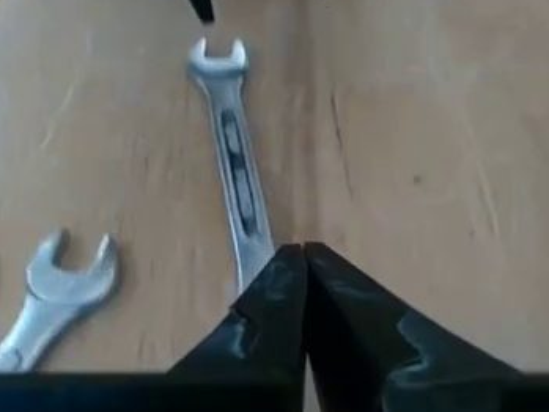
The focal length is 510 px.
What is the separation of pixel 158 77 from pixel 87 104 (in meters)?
0.026

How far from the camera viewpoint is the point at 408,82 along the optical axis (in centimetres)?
17.5

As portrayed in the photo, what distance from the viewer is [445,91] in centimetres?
17.3

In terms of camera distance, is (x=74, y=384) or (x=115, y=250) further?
(x=115, y=250)

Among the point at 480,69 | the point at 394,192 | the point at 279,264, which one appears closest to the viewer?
the point at 279,264

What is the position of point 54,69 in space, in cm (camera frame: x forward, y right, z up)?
(17.8, -8.0, 4.9)

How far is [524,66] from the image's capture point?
0.587 ft

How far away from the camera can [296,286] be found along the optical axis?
8.4 cm

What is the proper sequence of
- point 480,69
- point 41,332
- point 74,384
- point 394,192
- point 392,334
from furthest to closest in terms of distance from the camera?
point 480,69, point 394,192, point 41,332, point 392,334, point 74,384

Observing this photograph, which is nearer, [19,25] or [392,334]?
[392,334]

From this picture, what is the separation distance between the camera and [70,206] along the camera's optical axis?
5.84 inches

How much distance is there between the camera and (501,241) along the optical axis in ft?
0.471

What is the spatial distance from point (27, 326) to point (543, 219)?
0.143 metres

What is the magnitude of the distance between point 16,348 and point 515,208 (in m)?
0.140

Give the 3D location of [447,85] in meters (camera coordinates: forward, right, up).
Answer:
(0.174, 0.058, 0.041)

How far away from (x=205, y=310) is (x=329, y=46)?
10.7 centimetres

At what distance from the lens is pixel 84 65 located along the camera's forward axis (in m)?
0.180

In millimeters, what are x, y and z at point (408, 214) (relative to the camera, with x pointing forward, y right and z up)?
(148, 38, -2)

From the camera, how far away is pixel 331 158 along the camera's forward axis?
158 millimetres

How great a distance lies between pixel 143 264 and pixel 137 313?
0.014 meters

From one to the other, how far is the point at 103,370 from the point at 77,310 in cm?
1.7

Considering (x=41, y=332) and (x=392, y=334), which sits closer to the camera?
(x=392, y=334)

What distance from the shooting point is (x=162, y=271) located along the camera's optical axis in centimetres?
13.8
